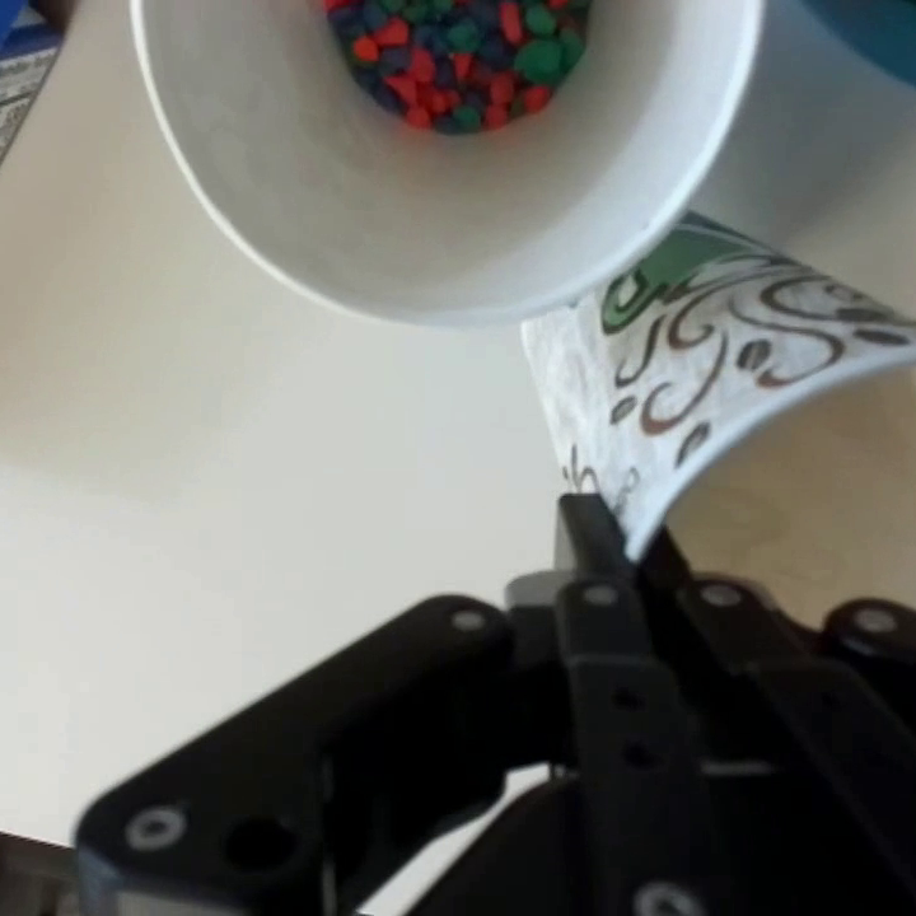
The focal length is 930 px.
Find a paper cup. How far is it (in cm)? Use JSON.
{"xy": [421, 227], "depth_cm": 18.0}
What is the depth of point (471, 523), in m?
0.305
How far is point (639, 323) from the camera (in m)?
0.170
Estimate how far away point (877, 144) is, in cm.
24.1
